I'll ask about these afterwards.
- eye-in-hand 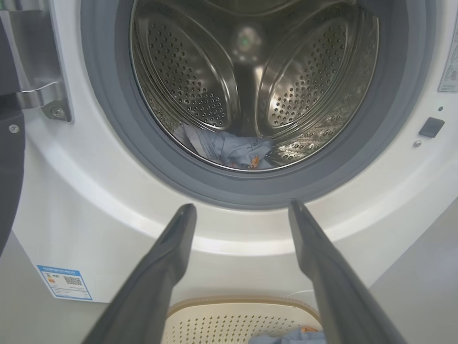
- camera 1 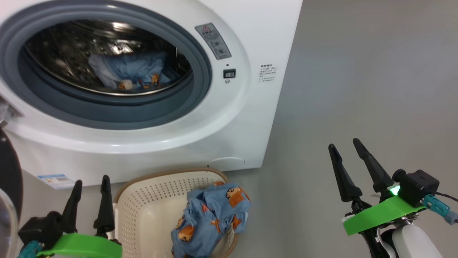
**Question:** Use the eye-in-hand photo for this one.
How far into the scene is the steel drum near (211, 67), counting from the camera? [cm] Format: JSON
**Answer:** {"value_cm": 51.5}

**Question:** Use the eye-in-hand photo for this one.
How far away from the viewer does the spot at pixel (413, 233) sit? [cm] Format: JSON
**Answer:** {"value_cm": 32.8}

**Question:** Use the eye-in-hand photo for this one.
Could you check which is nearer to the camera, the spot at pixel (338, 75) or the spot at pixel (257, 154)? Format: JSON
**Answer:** {"value": "spot at pixel (257, 154)"}

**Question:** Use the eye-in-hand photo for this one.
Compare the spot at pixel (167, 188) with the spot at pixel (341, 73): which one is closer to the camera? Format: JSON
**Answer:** {"value": "spot at pixel (167, 188)"}

